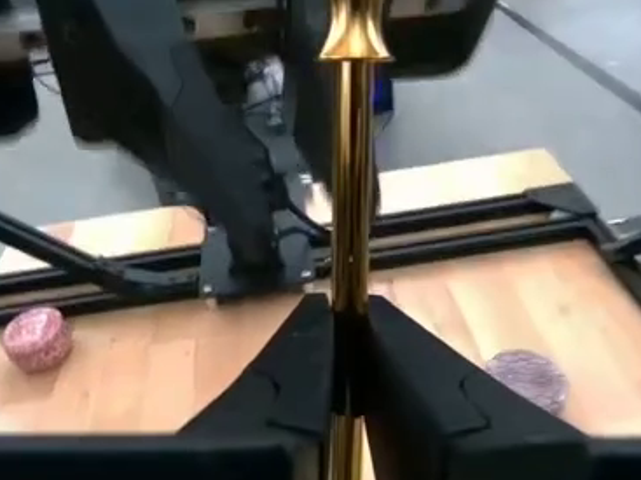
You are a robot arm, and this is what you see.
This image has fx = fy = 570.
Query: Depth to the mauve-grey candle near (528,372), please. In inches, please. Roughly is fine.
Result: Approximately 18 in.
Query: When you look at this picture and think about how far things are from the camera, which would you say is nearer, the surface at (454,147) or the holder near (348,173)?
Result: The holder near (348,173), I think.
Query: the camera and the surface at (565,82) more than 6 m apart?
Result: no
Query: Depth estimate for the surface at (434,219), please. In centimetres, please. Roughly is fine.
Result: Looks like 66 cm.
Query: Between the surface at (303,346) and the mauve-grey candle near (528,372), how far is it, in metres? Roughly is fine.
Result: Close to 0.42 m.
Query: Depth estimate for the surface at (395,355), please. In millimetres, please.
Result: Depth: 80 mm.
